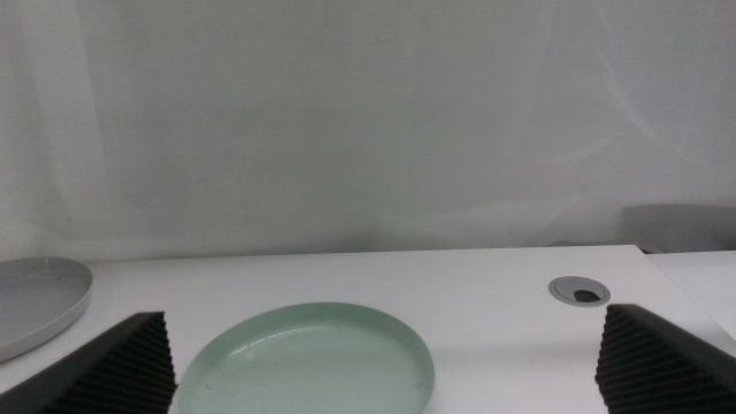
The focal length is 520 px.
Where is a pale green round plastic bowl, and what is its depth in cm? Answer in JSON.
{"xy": [308, 359], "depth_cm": 42.5}
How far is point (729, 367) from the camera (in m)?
0.086
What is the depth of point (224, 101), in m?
0.550
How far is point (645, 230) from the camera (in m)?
0.656
